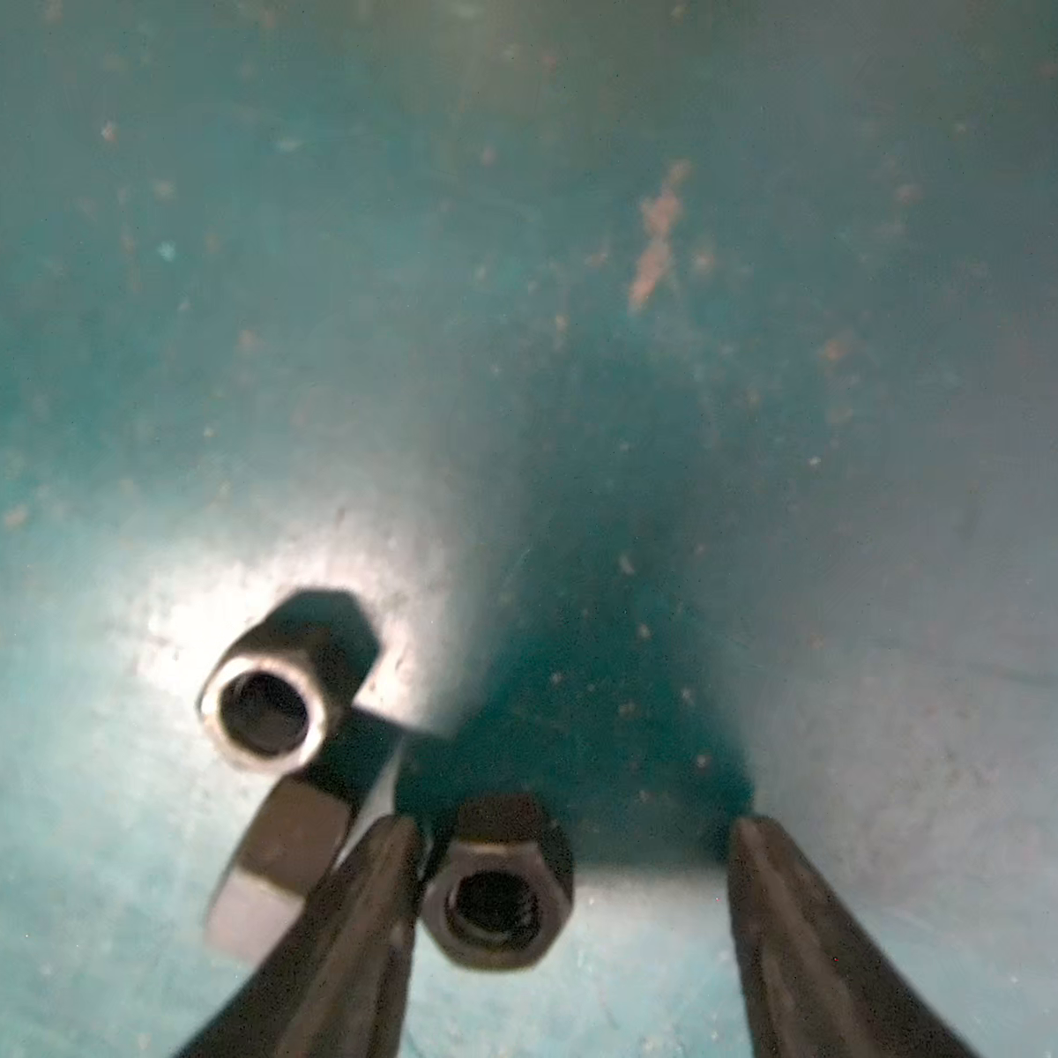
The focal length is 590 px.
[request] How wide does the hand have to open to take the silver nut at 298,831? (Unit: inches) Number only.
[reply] 0.4
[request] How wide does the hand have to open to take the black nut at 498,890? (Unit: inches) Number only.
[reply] 0.8
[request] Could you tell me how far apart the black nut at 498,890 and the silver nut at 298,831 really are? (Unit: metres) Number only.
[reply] 0.032
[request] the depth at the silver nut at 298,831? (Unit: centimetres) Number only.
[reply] 7.9
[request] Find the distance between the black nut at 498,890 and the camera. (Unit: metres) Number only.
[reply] 0.091
